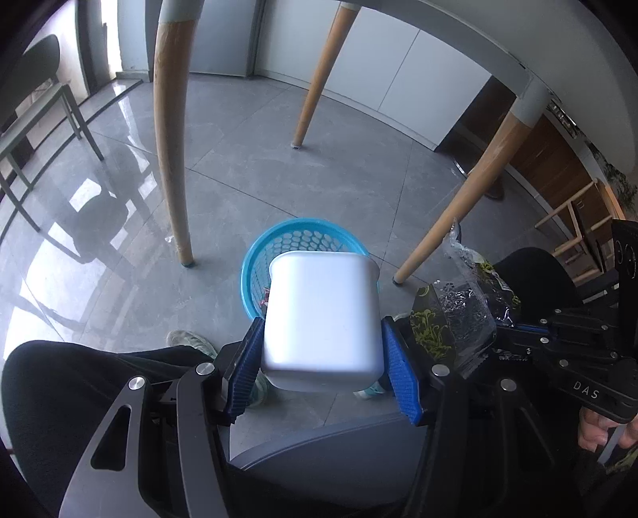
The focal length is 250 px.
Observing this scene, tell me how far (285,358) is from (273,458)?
14.5 centimetres

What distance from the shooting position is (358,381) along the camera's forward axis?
0.10m

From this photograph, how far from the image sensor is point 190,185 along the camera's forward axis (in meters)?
0.76

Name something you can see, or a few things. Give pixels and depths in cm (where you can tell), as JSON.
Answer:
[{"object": "white plastic container", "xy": [321, 319], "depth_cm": 10.9}, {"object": "blue mesh wastebasket", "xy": [255, 259]}]

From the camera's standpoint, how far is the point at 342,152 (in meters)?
0.98

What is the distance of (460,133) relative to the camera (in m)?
1.45

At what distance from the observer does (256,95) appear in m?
1.06

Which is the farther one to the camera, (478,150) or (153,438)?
(478,150)

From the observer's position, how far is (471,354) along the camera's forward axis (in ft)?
0.50

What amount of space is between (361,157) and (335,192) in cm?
26.5

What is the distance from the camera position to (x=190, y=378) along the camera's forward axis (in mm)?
72

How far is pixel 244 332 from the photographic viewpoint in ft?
2.03

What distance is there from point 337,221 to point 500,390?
2.607 ft

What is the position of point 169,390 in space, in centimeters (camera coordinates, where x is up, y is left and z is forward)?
(-4.8, 5.8, 7.1)

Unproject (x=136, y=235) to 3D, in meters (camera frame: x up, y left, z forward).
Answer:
(0.093, 0.612, 0.637)

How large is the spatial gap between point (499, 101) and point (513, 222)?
84.9 cm

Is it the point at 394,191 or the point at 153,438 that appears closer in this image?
the point at 153,438
